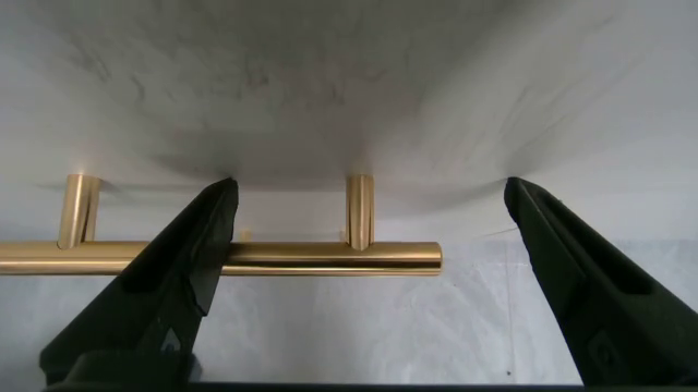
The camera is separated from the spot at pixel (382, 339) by 0.490 meters.
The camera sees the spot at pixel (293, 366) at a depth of 0.495 meters.
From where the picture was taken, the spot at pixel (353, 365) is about 0.493 meters away.
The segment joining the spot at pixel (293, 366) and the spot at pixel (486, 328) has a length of 0.273 meters.
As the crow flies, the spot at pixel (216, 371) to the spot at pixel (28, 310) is 0.259 meters.
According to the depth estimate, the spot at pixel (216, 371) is 0.496 meters from the camera.
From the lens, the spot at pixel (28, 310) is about 0.471 meters away.
